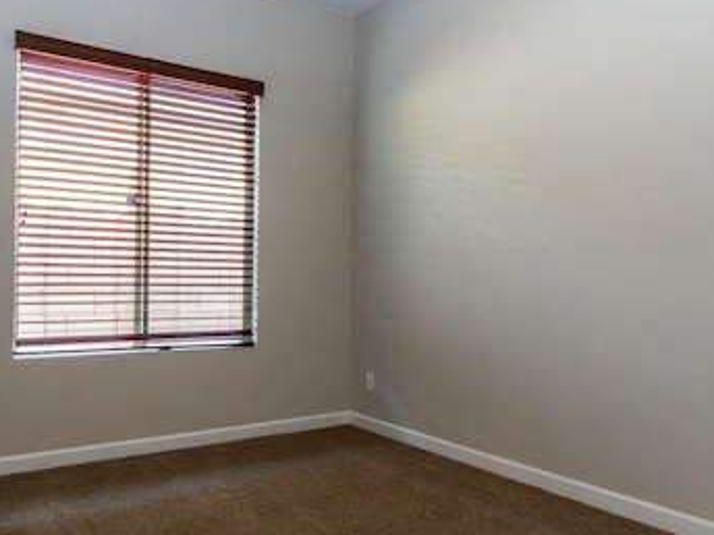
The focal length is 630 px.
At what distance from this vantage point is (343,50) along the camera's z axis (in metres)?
4.30

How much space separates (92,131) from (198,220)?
0.77 meters

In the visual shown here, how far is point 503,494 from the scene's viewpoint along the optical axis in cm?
300

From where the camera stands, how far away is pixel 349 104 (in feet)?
14.2

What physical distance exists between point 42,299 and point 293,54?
85.0 inches

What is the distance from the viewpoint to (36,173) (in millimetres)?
3156

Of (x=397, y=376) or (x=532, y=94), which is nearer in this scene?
(x=532, y=94)

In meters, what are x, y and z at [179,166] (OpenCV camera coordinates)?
(-1.05, -0.59, 3.64)

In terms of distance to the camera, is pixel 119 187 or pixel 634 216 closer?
pixel 634 216

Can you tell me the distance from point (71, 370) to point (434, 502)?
6.45 ft

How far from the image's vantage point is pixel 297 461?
3425 millimetres

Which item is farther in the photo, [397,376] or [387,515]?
[397,376]

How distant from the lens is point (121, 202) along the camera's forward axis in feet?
11.2

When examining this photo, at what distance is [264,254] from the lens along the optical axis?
3.94 metres

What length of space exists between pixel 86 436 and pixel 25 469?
32cm

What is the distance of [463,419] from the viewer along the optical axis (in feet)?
11.5

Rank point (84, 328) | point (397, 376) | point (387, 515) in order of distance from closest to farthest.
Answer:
1. point (387, 515)
2. point (84, 328)
3. point (397, 376)

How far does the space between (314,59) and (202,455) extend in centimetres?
260

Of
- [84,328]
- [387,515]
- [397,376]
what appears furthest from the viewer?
[397,376]

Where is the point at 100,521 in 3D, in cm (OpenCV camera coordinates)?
(-106, 104, 253)

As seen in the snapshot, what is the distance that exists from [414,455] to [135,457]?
156 centimetres

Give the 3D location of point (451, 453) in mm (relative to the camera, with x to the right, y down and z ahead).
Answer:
(522, 1043, 3560)

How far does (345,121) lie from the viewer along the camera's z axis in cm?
429
